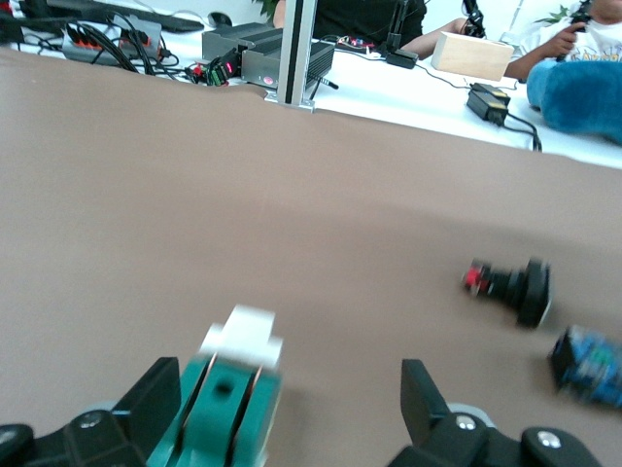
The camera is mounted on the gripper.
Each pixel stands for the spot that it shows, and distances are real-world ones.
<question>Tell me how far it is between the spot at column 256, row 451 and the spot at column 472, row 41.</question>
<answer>118.5 cm</answer>
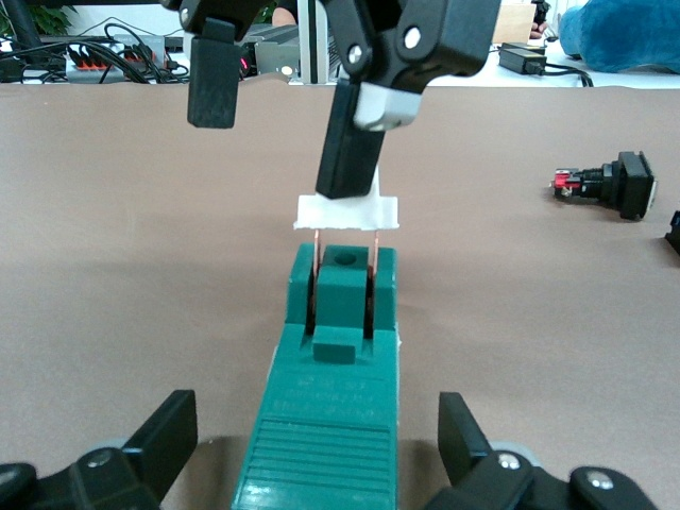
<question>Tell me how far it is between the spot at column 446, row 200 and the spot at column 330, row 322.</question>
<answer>19.0 cm</answer>
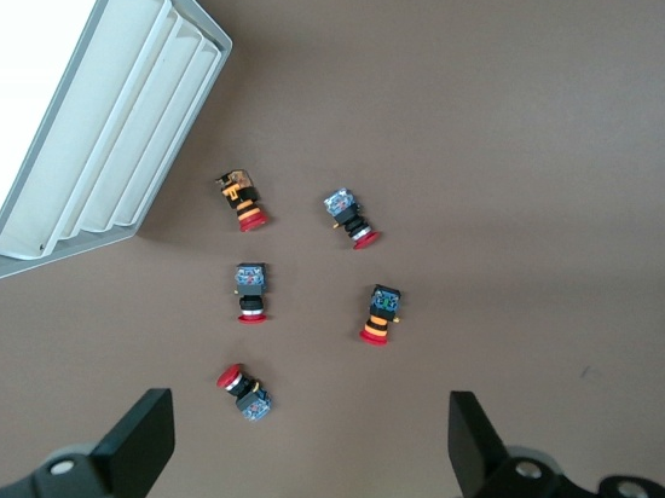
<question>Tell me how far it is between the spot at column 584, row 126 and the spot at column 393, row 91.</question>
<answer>25.0 cm</answer>
